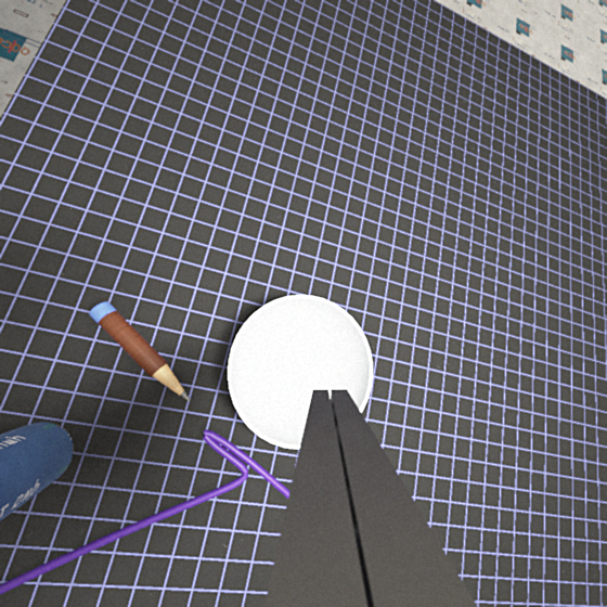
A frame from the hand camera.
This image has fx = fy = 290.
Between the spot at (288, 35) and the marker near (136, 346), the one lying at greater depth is the spot at (288, 35).
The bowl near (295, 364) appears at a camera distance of 0.315 m.
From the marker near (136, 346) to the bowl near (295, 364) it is 0.156 m.
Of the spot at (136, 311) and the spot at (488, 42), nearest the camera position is the spot at (136, 311).
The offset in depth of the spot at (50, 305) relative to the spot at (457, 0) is -1.258 m.
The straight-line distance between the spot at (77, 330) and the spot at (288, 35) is 0.455 m.
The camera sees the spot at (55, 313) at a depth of 0.268 m.
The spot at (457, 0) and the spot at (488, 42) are 1.610 m apart.
